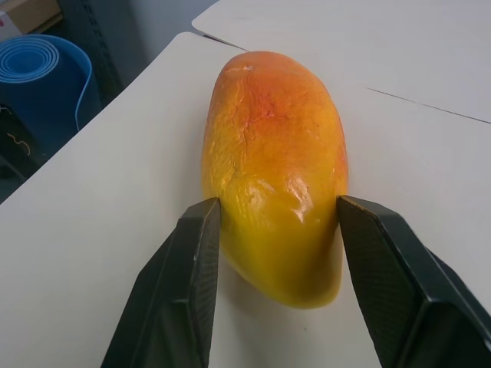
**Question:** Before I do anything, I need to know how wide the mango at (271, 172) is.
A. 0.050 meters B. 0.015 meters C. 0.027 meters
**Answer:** A

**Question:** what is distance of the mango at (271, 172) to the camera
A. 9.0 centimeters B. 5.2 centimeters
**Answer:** A

